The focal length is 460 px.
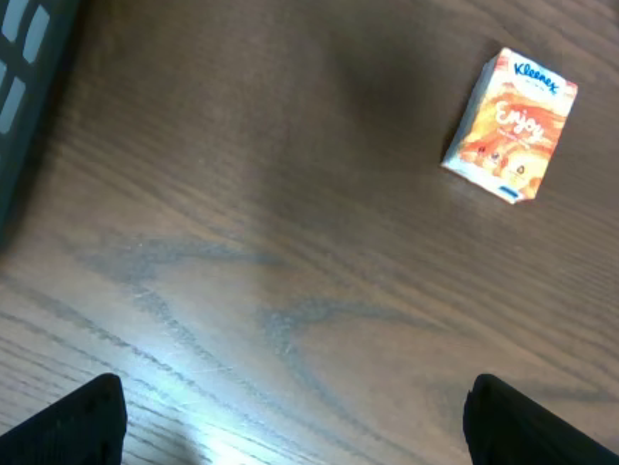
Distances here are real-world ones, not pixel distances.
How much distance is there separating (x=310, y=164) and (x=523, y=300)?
0.152 metres

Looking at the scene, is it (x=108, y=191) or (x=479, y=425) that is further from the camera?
(x=108, y=191)

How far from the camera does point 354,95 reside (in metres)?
0.281

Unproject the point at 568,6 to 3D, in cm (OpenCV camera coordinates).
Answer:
(16.7, -14.6, 30.3)

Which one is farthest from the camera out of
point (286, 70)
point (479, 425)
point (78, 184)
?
point (286, 70)

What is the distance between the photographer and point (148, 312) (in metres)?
0.256

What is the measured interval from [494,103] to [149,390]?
0.249 metres

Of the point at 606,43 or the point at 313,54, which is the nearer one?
the point at 313,54

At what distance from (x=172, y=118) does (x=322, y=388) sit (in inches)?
7.03

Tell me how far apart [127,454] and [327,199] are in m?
0.181

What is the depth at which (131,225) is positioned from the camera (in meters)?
0.259

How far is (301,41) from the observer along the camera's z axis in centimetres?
28.1

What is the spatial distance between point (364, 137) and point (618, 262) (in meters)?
0.176

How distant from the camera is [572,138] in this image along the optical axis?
295 mm

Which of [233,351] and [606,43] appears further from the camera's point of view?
[606,43]

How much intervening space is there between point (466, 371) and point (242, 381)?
0.131 metres

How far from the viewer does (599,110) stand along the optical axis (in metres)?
0.299

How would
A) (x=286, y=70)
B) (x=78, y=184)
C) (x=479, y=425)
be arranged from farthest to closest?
(x=286, y=70)
(x=78, y=184)
(x=479, y=425)

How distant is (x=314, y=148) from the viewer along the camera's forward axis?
275 mm

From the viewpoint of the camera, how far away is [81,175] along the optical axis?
258 mm

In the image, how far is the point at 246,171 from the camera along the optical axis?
26.9 cm

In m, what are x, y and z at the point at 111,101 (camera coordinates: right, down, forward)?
(-0.115, -0.076, 0.264)

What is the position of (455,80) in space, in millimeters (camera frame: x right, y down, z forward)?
(90, -94, 290)
